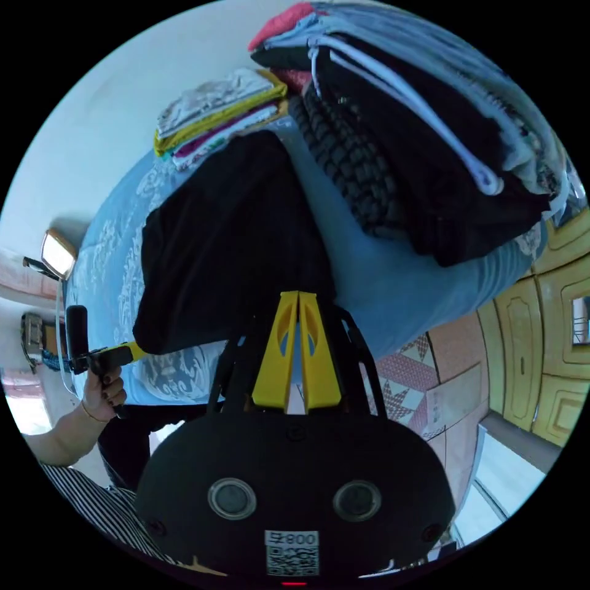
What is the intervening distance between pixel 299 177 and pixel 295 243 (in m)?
0.13

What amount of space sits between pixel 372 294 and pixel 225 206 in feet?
0.81

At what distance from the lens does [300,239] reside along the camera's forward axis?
21.1 cm

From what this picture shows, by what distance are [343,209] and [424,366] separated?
35.45 inches

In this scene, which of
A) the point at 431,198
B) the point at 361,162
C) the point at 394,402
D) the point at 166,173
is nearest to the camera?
the point at 431,198

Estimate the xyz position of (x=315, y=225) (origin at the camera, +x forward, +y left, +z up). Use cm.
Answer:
(21.9, -2.5, 9.9)

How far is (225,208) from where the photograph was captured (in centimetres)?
23.2

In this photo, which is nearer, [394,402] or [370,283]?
[370,283]

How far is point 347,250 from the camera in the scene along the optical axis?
0.668ft

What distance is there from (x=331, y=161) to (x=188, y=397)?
47.0 centimetres

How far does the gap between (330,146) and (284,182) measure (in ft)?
0.29

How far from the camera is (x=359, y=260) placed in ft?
0.65

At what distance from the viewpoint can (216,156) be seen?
0.27 m

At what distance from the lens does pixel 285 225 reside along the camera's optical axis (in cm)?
21.6

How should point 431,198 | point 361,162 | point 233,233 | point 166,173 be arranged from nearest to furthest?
point 431,198, point 361,162, point 233,233, point 166,173

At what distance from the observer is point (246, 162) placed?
0.25 meters

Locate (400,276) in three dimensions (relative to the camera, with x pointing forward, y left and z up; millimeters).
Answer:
(185, -125, 27)

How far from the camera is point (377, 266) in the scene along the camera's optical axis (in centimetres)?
19.2

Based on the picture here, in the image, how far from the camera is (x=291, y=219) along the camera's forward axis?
0.22 metres

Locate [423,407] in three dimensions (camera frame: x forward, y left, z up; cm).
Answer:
(65.9, -67.7, -57.8)

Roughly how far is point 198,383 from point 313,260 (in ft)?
0.90

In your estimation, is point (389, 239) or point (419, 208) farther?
point (389, 239)

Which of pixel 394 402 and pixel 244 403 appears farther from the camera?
pixel 394 402
